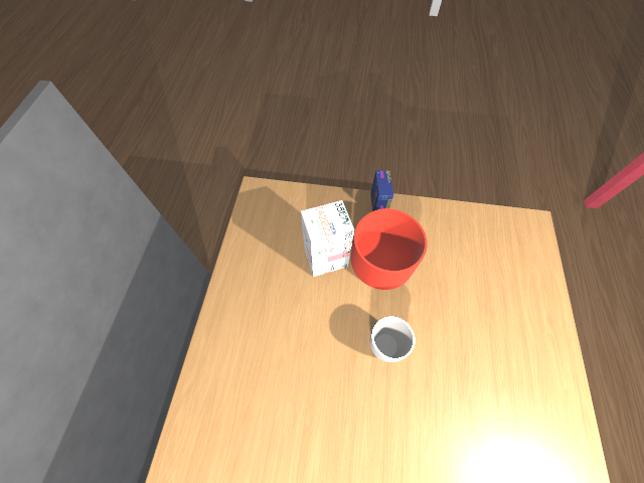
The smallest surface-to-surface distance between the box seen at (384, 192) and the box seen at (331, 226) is 9.2cm.
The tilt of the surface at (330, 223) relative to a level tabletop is 0 degrees.
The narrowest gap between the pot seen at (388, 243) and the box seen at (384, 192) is 3.4cm.
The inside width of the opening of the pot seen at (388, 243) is 11.4cm.
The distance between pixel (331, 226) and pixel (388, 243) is 18.3cm.
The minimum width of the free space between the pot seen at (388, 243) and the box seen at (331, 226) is 0.7cm.
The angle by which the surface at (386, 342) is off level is 0 degrees.
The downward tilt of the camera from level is 62 degrees.
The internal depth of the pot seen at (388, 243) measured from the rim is 7.7cm.
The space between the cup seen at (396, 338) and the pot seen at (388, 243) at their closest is 6.6cm.
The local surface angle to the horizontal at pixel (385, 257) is 0 degrees.
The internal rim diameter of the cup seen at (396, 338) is 5.7cm.
